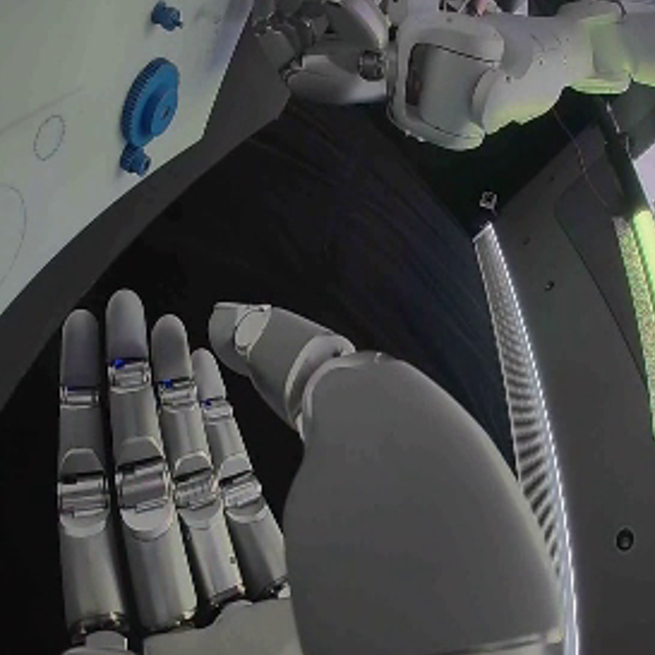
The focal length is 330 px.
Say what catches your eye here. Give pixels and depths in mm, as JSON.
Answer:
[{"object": "blue gear", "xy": [149, 99], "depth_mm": 209}]

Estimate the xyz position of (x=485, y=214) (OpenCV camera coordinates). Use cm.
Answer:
(154.9, -93.6, 297.4)

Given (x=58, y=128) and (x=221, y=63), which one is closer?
(x=58, y=128)

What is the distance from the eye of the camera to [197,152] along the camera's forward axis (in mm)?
423

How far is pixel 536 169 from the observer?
2.690 meters

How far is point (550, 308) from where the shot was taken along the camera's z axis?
201.2 cm

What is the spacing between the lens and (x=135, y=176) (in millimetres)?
272

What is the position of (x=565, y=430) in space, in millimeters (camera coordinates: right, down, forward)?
(1393, 413, 1552)

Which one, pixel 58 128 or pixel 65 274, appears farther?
pixel 65 274

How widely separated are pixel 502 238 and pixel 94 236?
125.30 inches

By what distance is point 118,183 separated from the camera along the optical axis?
24.7cm

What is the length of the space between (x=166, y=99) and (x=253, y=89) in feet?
0.999

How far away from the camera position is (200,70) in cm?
27.7

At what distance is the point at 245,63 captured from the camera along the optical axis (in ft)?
1.288

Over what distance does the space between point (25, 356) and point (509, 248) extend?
10.353 feet

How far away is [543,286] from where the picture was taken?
214.8 cm

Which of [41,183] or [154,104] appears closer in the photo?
[41,183]

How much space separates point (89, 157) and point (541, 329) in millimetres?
2479
